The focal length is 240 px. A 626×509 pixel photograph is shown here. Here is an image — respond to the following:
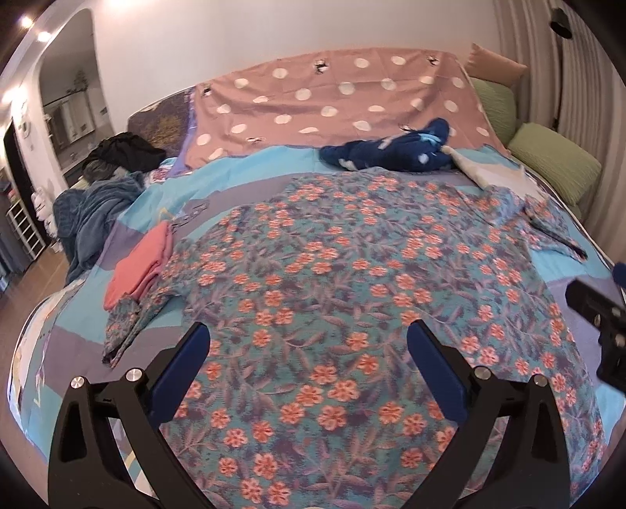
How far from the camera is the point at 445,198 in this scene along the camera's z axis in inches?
13.77

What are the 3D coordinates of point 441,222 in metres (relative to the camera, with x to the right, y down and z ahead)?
(0.187, -0.046, 0.305)

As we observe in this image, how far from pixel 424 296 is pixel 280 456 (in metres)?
0.193

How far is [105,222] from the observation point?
59.1cm

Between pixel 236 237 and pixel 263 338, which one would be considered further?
pixel 236 237

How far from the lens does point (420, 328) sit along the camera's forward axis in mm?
98

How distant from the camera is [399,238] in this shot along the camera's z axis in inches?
11.56

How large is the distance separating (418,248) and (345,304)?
4.80 inches

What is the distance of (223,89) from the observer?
961 mm

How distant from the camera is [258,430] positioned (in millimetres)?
146

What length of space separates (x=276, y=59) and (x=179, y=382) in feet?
4.432

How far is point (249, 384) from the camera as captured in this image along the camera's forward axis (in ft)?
0.586

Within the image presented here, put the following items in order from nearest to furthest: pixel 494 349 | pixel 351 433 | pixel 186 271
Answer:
pixel 351 433
pixel 494 349
pixel 186 271

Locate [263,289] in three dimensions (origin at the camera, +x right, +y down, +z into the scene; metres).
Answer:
(-0.051, 0.037, 0.257)

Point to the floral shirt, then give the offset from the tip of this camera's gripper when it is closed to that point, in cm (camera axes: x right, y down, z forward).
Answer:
(352, 274), offset (4.5, -1.4, 12.7)

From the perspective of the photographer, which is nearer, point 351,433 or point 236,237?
point 351,433

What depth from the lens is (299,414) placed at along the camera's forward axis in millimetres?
154

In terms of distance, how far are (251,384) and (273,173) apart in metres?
0.576
